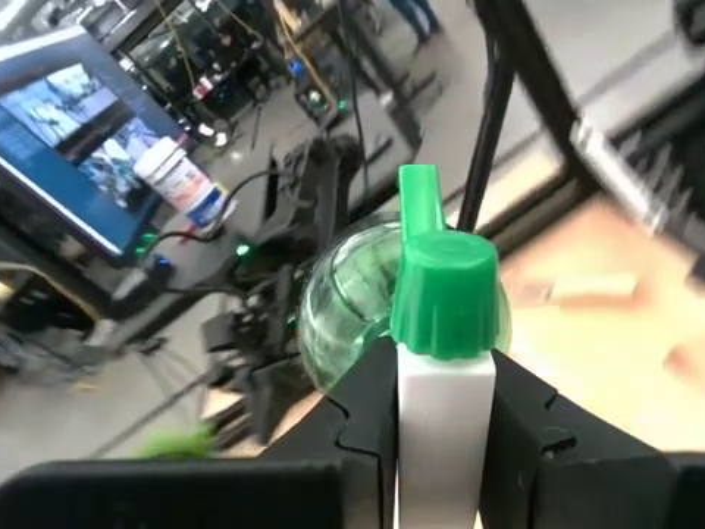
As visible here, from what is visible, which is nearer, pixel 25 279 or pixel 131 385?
pixel 131 385

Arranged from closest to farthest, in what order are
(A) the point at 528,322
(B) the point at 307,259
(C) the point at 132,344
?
(A) the point at 528,322 < (B) the point at 307,259 < (C) the point at 132,344

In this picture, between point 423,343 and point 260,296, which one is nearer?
point 423,343

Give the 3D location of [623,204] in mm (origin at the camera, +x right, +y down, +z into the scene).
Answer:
(342, -75, 581)

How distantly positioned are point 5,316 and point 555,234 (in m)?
4.76

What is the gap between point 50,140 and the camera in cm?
92.0

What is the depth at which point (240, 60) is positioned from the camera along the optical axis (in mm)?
4380

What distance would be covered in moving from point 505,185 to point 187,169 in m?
0.67

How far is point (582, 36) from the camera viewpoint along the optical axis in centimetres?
275.7

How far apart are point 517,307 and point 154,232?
0.78m

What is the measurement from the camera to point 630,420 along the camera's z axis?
1.333 feet

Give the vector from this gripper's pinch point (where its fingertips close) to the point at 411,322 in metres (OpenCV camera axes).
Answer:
(-0.006, -0.011, -0.031)

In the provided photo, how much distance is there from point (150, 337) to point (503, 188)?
2.620 feet

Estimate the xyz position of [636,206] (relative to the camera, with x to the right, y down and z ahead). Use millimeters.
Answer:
(330, -67, 533)

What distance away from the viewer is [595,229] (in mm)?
584

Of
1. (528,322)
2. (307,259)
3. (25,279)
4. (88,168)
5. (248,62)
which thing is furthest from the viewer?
(248,62)

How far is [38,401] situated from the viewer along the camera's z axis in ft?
15.46

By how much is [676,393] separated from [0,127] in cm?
104.4

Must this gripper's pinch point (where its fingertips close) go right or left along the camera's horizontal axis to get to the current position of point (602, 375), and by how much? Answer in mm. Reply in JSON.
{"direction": "right", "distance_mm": 230}

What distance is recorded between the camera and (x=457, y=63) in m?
3.69

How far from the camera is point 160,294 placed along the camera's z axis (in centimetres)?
105.0

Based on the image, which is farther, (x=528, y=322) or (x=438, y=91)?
(x=438, y=91)

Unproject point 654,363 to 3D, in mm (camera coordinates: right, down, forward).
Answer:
(282, 93, 426)

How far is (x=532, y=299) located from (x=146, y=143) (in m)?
1.01

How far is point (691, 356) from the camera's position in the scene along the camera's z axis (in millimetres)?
409

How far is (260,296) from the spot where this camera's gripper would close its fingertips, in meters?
0.45

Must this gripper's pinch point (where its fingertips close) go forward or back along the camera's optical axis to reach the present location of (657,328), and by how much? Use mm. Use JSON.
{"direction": "forward", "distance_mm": 338}
